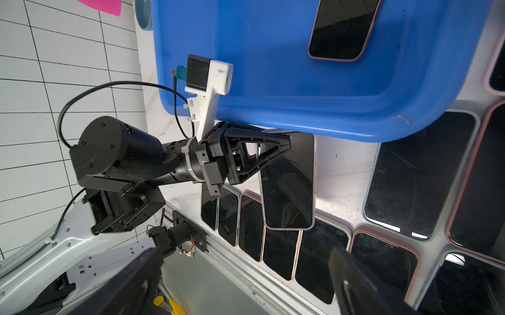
1. After a 100 mm push forward along its pointing axis, is the end effector still shy of the phone at column 344, row 17?
Yes
2. tell me up or down in the wrist image to point at the phone at column 344, row 17
up
3. I'm aiming for the phone at column 344, row 17: left or right from here?
right
